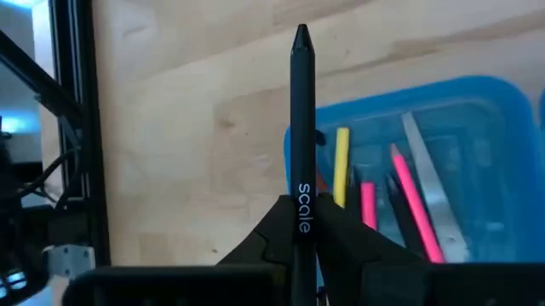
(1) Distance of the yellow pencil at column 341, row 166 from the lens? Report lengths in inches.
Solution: ~8.2 in
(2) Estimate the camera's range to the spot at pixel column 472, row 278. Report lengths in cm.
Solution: ~3.6 cm
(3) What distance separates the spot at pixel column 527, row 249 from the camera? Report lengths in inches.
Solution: ~6.2 in
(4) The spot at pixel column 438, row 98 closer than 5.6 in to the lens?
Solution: no
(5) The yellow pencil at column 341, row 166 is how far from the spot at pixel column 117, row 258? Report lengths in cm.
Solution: ~35.5 cm
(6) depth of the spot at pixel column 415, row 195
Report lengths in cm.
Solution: ~18.4 cm
